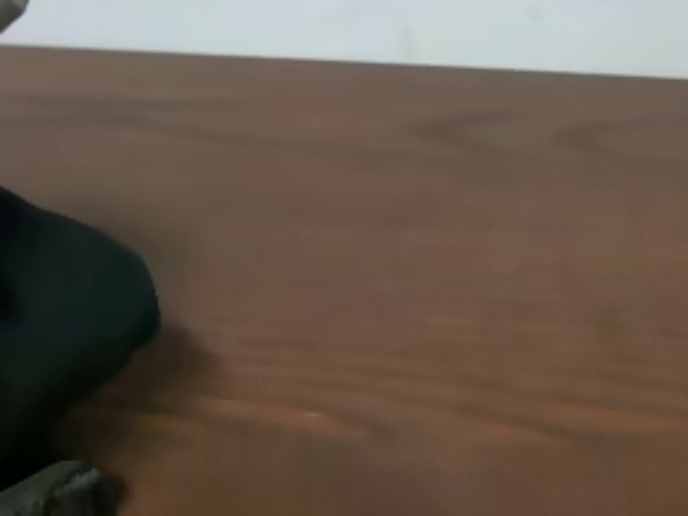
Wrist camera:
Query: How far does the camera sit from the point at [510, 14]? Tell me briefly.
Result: 574 millimeters or so.
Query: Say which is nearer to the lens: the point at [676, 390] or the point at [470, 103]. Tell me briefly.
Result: Closer: the point at [676, 390]
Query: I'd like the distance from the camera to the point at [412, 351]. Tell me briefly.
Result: I'd estimate 366 millimeters.
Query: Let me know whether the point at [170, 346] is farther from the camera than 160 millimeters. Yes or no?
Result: Yes.
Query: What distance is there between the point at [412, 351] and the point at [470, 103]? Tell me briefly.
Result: Just about 239 millimeters.
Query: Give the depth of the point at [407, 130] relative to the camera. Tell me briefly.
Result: About 529 millimeters from the camera.
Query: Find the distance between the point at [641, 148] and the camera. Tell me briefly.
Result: Close to 496 millimeters.
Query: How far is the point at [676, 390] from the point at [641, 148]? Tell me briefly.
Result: About 208 millimeters, straight-line.
